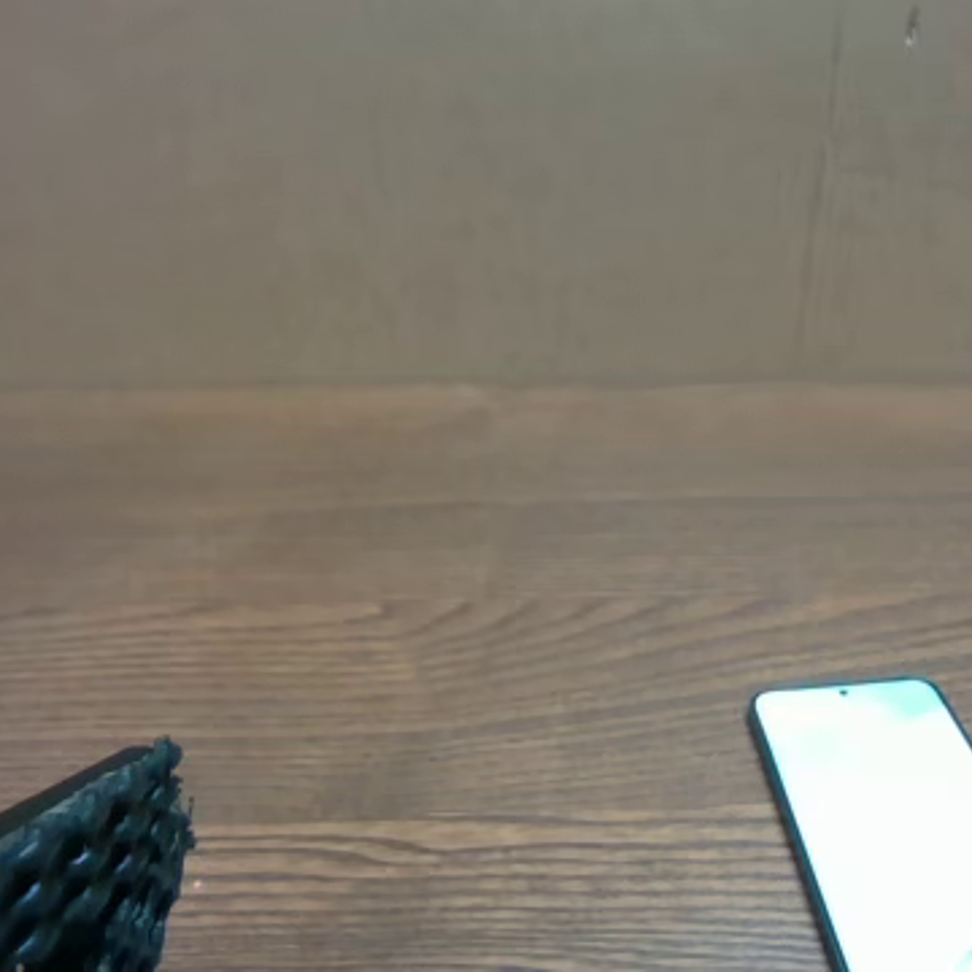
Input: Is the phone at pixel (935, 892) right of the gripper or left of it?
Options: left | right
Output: right
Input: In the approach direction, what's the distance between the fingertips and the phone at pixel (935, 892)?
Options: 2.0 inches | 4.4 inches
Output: 4.4 inches
